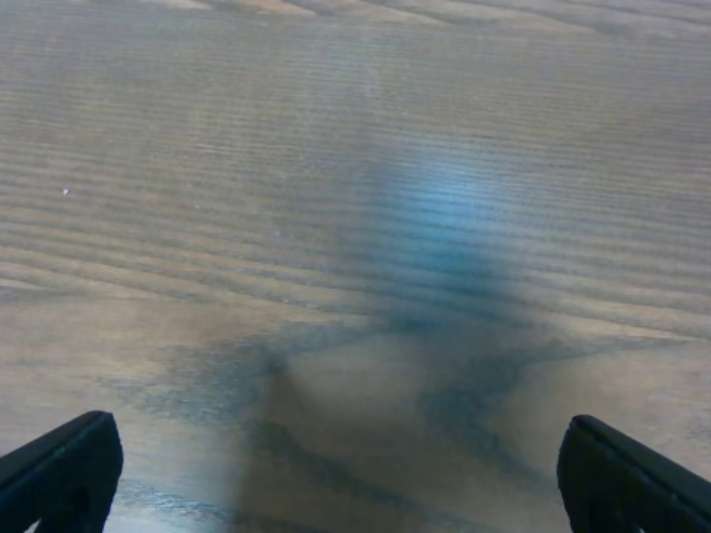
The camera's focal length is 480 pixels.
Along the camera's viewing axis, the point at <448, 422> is 184 millimeters out.
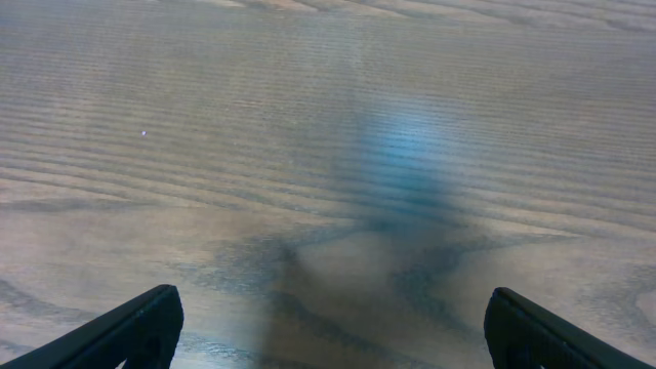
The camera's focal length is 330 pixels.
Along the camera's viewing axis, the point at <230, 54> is 256 millimeters out.
